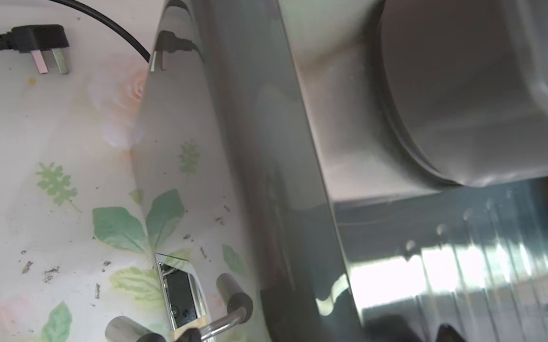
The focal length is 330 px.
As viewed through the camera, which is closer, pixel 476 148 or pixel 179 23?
pixel 476 148

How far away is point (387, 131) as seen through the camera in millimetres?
101

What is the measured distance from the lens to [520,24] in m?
0.064

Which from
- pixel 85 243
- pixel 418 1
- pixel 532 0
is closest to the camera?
pixel 532 0

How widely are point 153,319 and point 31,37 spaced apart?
0.240 meters

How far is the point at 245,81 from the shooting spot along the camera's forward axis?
89 millimetres

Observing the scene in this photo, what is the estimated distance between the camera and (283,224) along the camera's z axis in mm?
86

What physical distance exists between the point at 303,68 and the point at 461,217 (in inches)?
2.94

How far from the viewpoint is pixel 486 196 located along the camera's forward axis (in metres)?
0.118

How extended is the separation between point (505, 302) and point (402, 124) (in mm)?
79

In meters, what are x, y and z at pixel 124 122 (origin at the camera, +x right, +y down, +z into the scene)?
(-0.137, -0.043, 0.333)

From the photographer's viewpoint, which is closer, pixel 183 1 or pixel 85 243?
pixel 183 1

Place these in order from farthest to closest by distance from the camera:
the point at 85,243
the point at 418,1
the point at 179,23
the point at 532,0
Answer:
1. the point at 85,243
2. the point at 179,23
3. the point at 418,1
4. the point at 532,0

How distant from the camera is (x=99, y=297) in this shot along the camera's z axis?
303 mm

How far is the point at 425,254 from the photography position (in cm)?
10.0

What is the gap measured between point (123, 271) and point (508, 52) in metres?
0.324

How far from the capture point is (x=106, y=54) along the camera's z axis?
337 millimetres

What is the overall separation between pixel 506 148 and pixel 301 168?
2.20 inches

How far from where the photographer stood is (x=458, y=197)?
0.363 feet

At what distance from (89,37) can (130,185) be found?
0.136 m

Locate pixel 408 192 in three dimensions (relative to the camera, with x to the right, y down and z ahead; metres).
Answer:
(0.044, 0.007, 0.101)

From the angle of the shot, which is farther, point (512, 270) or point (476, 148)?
point (512, 270)

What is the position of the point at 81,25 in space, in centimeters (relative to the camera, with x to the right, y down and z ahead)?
(-17.6, -12.8, 33.3)
